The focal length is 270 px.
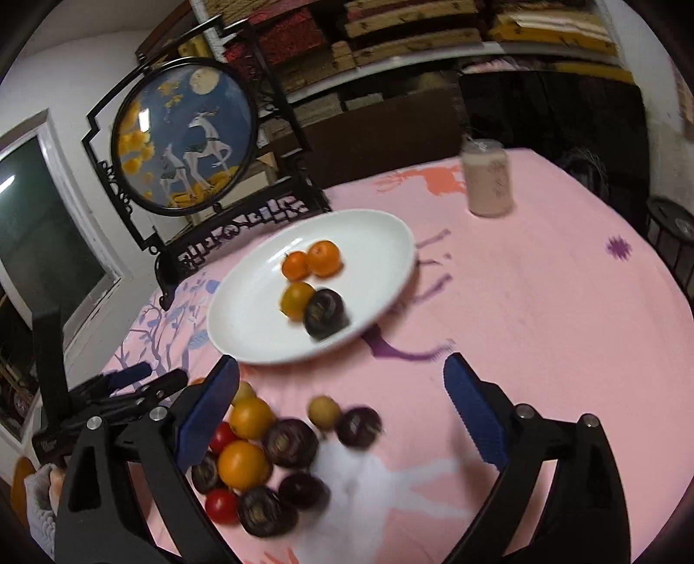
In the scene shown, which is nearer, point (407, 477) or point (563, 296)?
point (407, 477)

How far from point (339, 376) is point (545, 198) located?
347mm

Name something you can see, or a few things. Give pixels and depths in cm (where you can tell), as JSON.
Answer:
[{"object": "small yellowish fruit", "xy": [323, 410], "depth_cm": 17.0}, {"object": "grey sleeve", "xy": [41, 499]}]

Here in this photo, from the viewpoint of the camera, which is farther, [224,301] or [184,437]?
[224,301]

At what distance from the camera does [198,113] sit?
0.35 metres

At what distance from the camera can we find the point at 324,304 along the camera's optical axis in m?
0.23

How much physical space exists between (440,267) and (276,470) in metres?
0.24

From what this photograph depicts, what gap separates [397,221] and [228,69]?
0.40m

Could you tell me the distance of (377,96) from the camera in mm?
905

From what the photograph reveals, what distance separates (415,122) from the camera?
2.912ft

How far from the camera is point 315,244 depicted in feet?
0.99

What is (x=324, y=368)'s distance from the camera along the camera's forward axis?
22.0 cm

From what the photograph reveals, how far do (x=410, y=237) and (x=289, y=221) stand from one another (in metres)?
0.30

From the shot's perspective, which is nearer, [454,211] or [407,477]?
[407,477]

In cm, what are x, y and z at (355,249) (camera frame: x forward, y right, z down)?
(33.5, 1.4, -4.3)

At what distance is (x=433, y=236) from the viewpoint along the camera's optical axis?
1.012 ft

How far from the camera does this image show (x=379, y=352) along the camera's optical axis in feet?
0.70

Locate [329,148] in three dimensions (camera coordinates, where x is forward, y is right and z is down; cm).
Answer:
(103.9, -6.2, -57.9)
